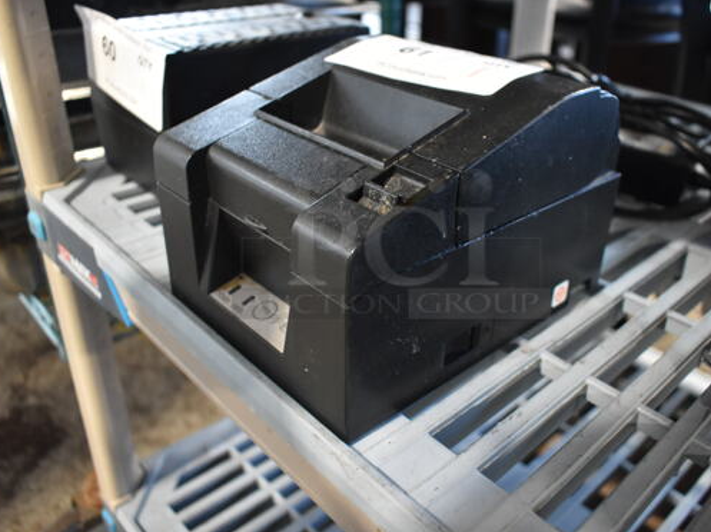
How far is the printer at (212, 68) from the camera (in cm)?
49.7
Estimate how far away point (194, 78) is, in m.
0.443
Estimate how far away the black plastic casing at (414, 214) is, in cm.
34.2
